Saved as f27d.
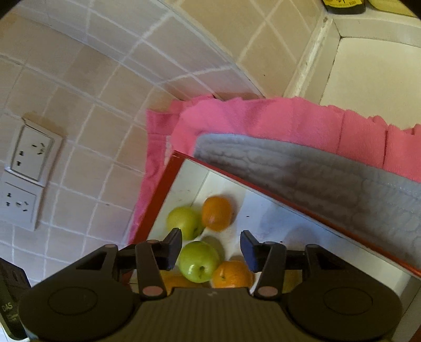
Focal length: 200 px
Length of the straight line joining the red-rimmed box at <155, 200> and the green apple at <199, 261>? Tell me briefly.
Straight line: 0.103 m.
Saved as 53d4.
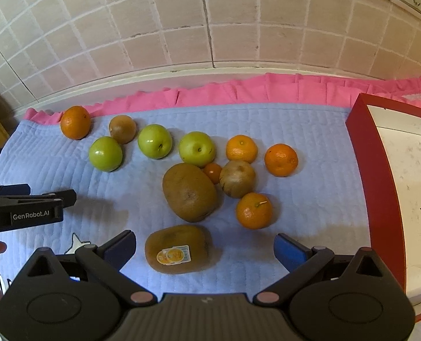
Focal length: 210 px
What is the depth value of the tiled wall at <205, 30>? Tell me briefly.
About 0.287 m from the camera.
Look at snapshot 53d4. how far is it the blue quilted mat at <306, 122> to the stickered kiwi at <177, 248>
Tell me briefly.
~0.250 m
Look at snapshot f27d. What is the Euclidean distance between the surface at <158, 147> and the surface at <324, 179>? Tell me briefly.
0.258 m or so.
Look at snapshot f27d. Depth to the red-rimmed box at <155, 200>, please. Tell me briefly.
0.252 m, roughly.
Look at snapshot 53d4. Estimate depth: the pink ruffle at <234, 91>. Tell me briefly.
Somewhere near 0.330 m.
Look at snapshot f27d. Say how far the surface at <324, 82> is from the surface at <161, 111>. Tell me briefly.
About 0.262 m.
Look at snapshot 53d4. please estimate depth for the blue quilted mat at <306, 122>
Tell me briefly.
The blue quilted mat at <306, 122> sits about 0.298 m away.
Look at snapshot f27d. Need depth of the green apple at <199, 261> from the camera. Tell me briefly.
About 0.196 m from the camera.
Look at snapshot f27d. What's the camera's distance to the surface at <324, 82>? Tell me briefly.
Somewhere near 0.218 m.
